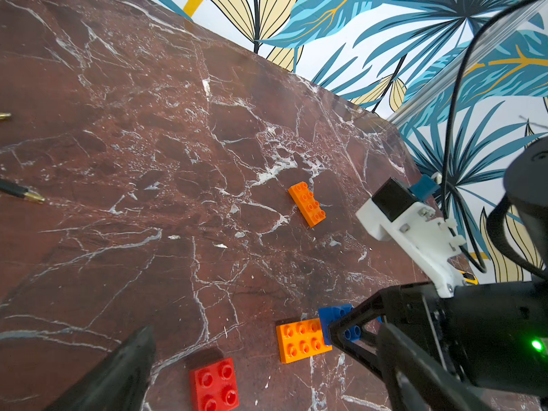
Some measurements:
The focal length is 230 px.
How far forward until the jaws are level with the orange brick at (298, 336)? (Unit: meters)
0.096
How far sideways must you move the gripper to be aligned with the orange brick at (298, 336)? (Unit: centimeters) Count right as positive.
3.6
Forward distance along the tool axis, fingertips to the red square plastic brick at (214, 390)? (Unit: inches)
1.4
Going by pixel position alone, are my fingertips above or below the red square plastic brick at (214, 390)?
above
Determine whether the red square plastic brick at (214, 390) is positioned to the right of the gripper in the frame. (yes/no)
no
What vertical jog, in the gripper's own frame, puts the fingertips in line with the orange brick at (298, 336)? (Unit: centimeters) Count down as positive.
13.7
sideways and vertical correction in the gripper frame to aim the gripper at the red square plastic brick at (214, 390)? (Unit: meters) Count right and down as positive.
-0.038, 0.110
